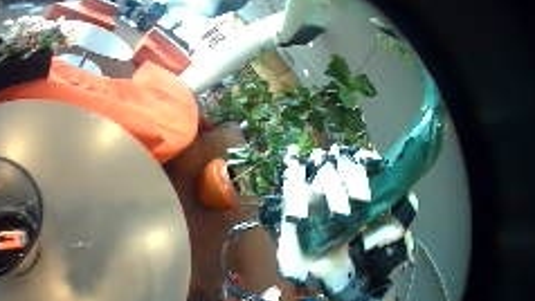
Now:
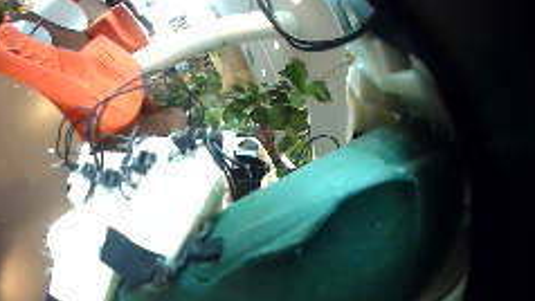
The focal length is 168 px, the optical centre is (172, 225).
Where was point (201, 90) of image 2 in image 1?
[253, 102]
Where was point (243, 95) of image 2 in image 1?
[296, 101]
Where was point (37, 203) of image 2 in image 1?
[126, 222]
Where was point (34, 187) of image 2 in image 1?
[123, 207]
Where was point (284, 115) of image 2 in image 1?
[339, 116]
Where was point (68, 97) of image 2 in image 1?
[136, 124]
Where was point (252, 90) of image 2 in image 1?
[304, 95]
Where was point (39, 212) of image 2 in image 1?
[129, 230]
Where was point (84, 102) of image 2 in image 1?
[150, 126]
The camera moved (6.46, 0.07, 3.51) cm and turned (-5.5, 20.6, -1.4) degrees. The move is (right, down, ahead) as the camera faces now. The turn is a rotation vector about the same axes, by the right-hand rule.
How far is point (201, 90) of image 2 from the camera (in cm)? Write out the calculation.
Match in image 1: (253, 102)
Lens distortion: too large to triangulate
Depth by eye ≈ 168.9 cm
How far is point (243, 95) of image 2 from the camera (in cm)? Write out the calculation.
Match in image 1: (296, 101)
Lens distortion: too large to triangulate
Depth by eye ≈ 149.2 cm
